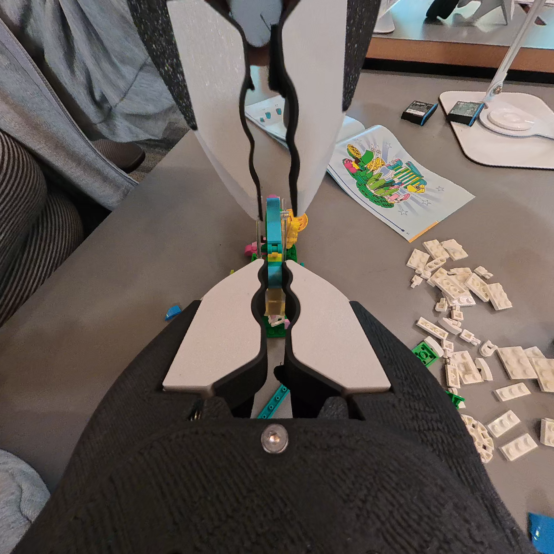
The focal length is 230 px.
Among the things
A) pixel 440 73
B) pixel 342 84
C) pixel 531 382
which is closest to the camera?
pixel 342 84

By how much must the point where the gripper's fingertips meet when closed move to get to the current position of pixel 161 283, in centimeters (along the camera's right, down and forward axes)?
(-11.8, 1.5, 9.5)

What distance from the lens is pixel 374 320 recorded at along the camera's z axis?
0.283 ft

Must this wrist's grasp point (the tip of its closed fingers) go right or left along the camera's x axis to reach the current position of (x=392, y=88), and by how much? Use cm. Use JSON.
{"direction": "right", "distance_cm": 22.7}

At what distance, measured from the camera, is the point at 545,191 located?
0.294 m

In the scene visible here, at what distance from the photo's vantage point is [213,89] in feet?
0.328

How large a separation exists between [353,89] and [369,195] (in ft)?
0.705

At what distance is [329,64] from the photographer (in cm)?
9.8

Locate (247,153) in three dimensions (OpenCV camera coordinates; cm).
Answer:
(-1.5, -6.1, 11.5)

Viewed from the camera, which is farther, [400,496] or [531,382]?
[531,382]

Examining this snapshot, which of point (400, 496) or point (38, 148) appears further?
point (38, 148)

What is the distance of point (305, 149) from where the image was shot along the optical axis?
11.4 cm

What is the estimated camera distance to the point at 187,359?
0.071 meters

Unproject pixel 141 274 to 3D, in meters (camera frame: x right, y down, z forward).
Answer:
(-0.144, -0.003, 0.246)

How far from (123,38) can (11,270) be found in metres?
0.244

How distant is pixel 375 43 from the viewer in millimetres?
471

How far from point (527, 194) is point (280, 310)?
14.58 inches

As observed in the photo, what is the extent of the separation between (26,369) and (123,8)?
30.6 cm

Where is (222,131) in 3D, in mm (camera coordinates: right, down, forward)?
(-25, -68, 109)

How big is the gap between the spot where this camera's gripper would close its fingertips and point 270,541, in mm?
118

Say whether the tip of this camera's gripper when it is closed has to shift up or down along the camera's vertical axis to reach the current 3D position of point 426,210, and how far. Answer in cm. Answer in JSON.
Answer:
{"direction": "up", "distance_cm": 7.3}

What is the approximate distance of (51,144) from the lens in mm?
250

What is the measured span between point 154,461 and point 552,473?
252 millimetres

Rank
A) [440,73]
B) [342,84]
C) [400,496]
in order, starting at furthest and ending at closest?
[440,73] → [342,84] → [400,496]

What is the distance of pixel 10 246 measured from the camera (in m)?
0.223

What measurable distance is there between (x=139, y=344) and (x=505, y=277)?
35.7cm

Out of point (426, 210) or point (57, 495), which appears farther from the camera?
point (426, 210)
